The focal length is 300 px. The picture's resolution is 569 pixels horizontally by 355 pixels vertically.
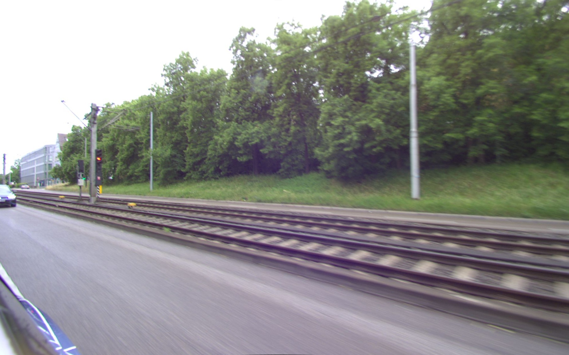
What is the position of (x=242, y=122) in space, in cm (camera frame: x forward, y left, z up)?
(3162, 404, 566)

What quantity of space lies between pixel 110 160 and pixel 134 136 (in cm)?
893

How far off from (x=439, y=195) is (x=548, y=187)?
5.03m

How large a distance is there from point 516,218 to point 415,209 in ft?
14.7

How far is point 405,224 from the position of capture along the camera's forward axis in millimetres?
10105

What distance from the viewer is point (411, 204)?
17064 millimetres

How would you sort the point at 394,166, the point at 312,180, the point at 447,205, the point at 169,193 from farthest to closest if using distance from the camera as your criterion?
the point at 169,193 > the point at 394,166 > the point at 312,180 > the point at 447,205

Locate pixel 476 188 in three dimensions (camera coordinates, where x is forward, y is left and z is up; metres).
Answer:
(17.03, -11.33, -0.67)

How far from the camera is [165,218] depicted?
1241cm

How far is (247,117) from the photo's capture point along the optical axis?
31424mm

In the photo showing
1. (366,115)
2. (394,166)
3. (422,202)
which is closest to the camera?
(422,202)

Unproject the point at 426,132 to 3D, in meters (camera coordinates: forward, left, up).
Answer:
(20.75, -10.24, 3.00)

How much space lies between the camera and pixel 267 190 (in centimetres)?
2746

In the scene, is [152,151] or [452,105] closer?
[452,105]

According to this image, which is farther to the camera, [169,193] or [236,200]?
[169,193]

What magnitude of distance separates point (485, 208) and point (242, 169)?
35.1m

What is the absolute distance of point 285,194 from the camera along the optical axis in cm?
2553

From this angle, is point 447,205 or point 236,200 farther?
point 236,200

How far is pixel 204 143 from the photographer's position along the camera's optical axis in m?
36.9

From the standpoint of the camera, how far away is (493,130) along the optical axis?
54.6 ft

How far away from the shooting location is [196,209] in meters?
16.9

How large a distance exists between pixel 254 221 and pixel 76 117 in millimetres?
17779

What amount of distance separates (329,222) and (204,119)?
28808mm
